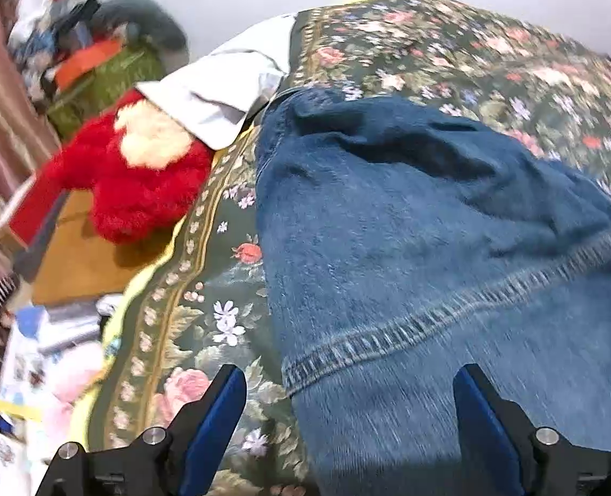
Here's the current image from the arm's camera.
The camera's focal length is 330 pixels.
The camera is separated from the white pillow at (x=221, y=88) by 46 centimeters.
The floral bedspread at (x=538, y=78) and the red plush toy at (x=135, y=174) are 51 centimeters apart.
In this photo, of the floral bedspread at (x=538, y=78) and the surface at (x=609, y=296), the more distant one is the floral bedspread at (x=538, y=78).
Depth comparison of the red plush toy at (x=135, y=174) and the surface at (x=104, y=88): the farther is the surface at (x=104, y=88).
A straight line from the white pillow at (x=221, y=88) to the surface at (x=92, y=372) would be 45 centimeters long.
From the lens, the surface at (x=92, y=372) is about 36 centimeters away.
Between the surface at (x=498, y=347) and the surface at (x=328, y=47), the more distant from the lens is the surface at (x=328, y=47).
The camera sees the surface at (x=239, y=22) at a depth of 122 centimeters.
